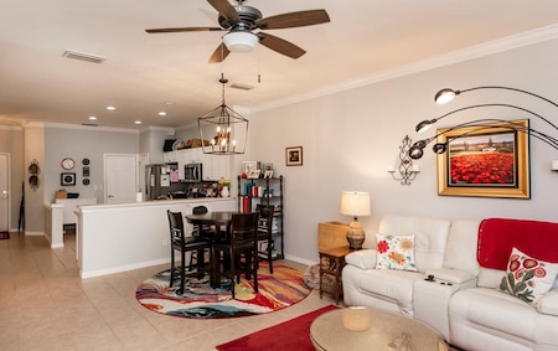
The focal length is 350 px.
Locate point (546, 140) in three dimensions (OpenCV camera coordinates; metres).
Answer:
(2.43, -0.31, 3.34)

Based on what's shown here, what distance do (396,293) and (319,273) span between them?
1.35 metres

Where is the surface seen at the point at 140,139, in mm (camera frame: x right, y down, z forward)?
(-3744, -960, 9272)

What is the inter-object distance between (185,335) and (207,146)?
13.3ft

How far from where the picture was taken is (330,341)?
2.25 meters

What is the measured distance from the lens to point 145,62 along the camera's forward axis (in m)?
3.94

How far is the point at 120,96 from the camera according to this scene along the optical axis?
17.9 feet

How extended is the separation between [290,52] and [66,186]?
771cm

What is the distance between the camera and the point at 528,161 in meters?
3.42

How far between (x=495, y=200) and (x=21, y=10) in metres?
4.56

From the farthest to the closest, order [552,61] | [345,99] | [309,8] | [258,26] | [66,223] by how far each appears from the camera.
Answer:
1. [66,223]
2. [345,99]
3. [552,61]
4. [309,8]
5. [258,26]

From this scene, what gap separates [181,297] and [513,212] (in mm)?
3667

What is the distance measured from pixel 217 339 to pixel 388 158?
9.67ft

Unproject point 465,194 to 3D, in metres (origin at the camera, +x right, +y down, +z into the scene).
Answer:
(1.96, 0.20, 3.81)

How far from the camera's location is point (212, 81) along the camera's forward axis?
478 cm

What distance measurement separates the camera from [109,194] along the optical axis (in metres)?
8.80

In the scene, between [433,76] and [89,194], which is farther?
[89,194]

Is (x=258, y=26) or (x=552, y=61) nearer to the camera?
(x=258, y=26)

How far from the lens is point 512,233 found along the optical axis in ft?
10.6

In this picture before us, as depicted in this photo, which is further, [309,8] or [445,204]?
[445,204]

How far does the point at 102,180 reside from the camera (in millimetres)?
8717

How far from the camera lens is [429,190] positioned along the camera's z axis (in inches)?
162

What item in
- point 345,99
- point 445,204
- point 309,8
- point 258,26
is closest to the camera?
point 258,26
